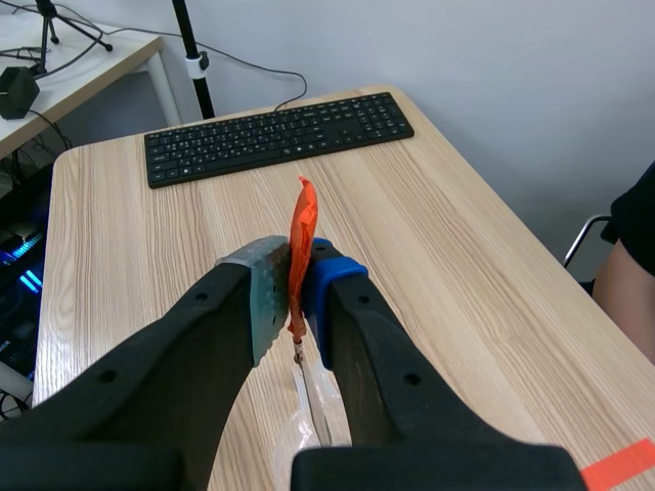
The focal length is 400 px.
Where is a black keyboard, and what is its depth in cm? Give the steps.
Pixel: (239, 143)
Edges: (146, 162), (401, 111)
Size in the image = √((401 - 146)² + (162 - 111)²) = 260 px
Physical size ≈ 41.6 cm
Distance from the camera = focal length × physical size / size in the image = 400 × 41.6 / 260 = 64.0 cm
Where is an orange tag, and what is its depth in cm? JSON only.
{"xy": [305, 215], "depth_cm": 11.0}
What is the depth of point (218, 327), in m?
0.085
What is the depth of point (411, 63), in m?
0.719
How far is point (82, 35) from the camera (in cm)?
86.8
